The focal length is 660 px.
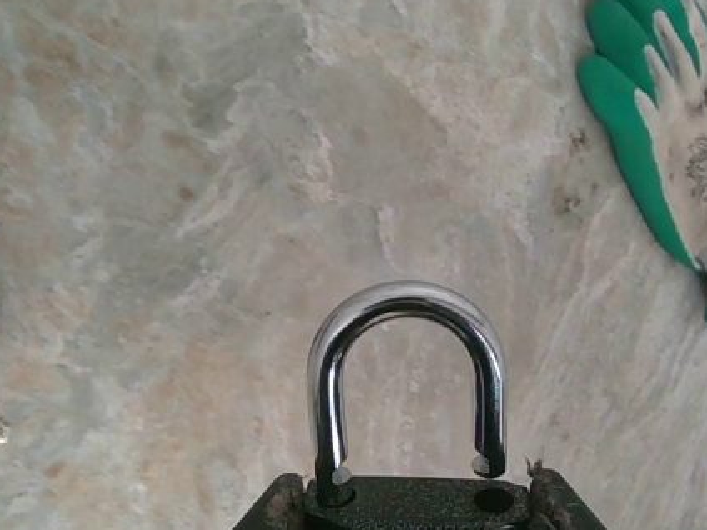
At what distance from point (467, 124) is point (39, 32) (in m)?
0.16

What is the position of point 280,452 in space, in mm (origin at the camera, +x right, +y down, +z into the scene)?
(-26, 68, 239)

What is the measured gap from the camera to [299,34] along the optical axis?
239mm

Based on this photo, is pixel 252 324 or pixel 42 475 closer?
pixel 42 475

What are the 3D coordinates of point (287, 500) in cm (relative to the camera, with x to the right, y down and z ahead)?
(-0.8, 3.0, 8.4)

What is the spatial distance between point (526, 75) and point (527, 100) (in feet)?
0.04

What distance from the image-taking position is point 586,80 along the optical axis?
12.33 inches

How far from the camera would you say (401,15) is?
0.859 ft

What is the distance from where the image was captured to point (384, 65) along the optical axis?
25.9cm

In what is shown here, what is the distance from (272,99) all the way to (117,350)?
0.327ft

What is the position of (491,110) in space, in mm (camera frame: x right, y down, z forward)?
(61, -68, 288)

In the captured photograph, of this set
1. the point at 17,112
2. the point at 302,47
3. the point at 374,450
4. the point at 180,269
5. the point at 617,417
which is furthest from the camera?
the point at 617,417

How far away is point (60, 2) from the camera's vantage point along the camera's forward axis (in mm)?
200

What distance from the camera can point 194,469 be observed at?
0.731 feet

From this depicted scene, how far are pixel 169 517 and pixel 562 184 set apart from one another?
8.89 inches

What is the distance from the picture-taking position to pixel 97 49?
0.20 meters

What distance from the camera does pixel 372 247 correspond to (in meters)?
0.26

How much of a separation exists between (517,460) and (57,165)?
23.1 cm

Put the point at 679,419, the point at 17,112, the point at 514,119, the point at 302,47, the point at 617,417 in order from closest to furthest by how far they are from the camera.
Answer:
the point at 17,112 < the point at 302,47 < the point at 514,119 < the point at 617,417 < the point at 679,419

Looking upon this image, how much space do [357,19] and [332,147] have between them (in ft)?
0.17

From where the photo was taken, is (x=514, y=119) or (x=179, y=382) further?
(x=514, y=119)

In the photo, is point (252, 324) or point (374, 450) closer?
point (252, 324)

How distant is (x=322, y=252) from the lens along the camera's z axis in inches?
9.70
